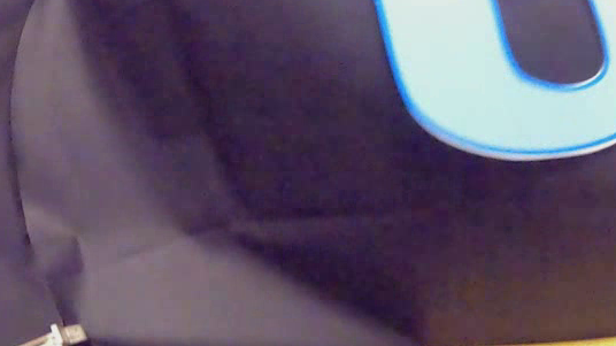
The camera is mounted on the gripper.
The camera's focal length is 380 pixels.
Estimate depth: the point at (x=402, y=140). Answer: 33.9 centimetres
Let me know the depth of the point at (x=331, y=297). Answer: 45.9 centimetres
which one closer to camera, the point at (x=244, y=302) or the point at (x=455, y=263)? Answer: the point at (x=455, y=263)
What's the distance from my viewpoint to the point at (x=603, y=323)? Answer: 34.0 centimetres
For this image, is the point at (x=460, y=233) less than 30 centimetres away from the camera? Answer: no
